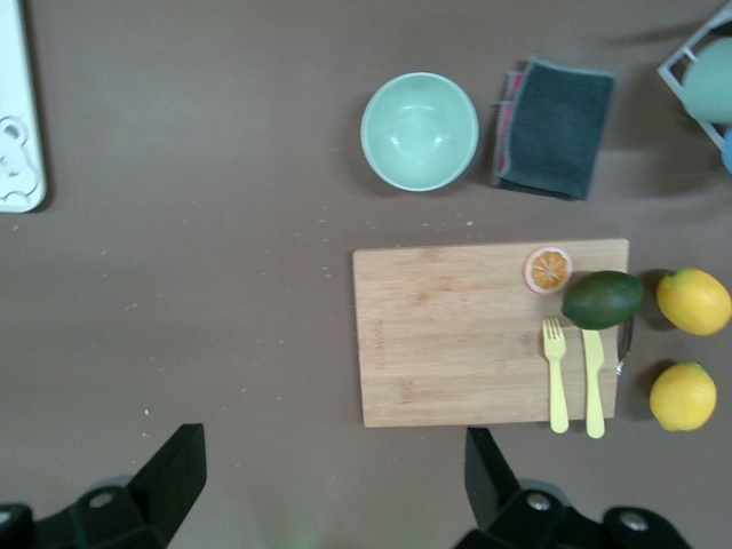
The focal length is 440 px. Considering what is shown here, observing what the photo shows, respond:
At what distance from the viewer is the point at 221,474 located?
630mm

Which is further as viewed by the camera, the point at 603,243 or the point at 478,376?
the point at 478,376

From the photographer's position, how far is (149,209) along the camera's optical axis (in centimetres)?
54.5

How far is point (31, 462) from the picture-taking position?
2.071 ft

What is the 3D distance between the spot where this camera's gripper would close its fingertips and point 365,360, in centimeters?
40.6

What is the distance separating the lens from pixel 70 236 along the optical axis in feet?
1.821

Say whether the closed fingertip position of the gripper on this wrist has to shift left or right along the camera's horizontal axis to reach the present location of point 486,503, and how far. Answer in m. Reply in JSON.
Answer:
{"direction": "right", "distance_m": 0.043}

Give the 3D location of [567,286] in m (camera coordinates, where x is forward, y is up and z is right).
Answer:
(0.532, -0.012, 0.240)

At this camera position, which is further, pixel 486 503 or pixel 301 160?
pixel 301 160

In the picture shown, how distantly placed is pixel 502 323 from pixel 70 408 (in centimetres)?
59.8

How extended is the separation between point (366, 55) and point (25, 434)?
687 millimetres

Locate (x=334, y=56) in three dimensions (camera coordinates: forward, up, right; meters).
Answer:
(0.499, 0.249, -0.039)

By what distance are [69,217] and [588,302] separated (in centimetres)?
63.0

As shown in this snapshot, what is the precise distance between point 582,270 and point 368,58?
0.352 m

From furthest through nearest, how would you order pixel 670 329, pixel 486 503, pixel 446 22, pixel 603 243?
pixel 670 329, pixel 603 243, pixel 446 22, pixel 486 503

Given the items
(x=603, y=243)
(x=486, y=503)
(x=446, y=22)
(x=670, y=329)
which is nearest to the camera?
(x=486, y=503)

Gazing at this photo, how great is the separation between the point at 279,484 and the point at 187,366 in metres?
0.215

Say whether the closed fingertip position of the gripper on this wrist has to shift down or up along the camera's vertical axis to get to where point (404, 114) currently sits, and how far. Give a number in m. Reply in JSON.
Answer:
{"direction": "up", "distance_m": 0.240}

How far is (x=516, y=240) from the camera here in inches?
21.24

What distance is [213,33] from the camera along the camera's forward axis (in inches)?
19.59

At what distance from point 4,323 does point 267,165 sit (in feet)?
1.362

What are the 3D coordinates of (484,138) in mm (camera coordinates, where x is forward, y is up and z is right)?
(515, 160, 135)

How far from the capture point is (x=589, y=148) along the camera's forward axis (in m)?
0.497

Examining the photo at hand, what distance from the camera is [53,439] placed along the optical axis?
622mm

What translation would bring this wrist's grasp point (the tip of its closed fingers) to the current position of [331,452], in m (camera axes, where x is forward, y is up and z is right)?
(0.451, -0.186, -0.042)

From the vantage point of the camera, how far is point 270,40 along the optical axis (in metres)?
0.498

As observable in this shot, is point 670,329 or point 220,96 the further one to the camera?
point 670,329
